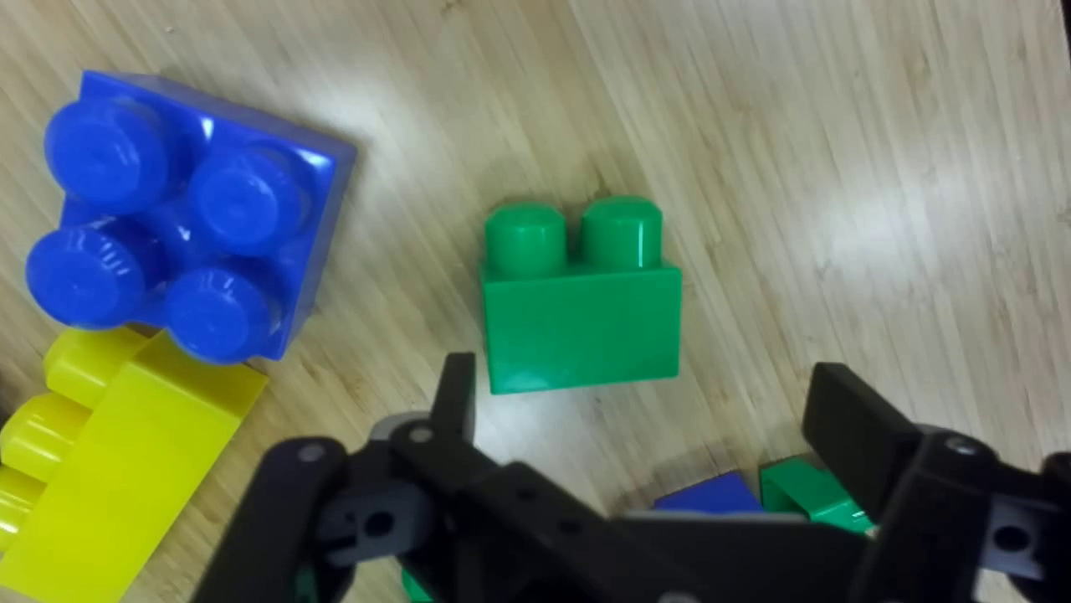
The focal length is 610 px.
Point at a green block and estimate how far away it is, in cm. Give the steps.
Location: (581, 327)
Edges: (481, 300), (682, 286)
Size in pixels = √((682 − 481)² + (300 − 286)²) = 201 px
Real size ≈ 6.2 cm
Distance from the camera = focal length × real size / size in pixels = 610 × 6.2 / 201 = 18.8 cm
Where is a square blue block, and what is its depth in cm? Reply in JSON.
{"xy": [180, 214], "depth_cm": 15.7}
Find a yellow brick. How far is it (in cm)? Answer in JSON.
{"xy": [117, 469], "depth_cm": 18.8}
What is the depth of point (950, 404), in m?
0.256
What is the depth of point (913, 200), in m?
0.225
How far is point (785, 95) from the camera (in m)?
0.208
